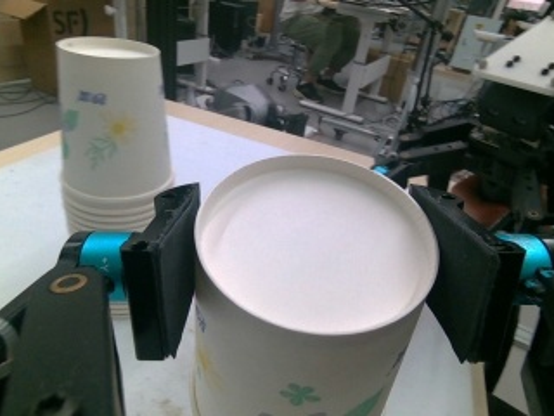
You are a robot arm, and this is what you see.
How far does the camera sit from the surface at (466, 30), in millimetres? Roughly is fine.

around 4761 millimeters

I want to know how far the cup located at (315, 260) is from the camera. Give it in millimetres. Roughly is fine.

around 90 millimeters

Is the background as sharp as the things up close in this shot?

No, the background looks softer and blurrier than the nearby objects.

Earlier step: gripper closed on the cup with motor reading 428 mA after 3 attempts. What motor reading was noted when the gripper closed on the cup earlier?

428 mA

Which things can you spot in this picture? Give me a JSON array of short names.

["paper cups", "gripper fingers", "table", "cardboard box", "seated person", "cables"]

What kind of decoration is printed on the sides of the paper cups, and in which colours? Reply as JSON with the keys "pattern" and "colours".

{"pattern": "floral", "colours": ["yellow", "green", "blue"]}

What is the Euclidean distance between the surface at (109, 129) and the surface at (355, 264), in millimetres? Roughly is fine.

around 168 millimeters

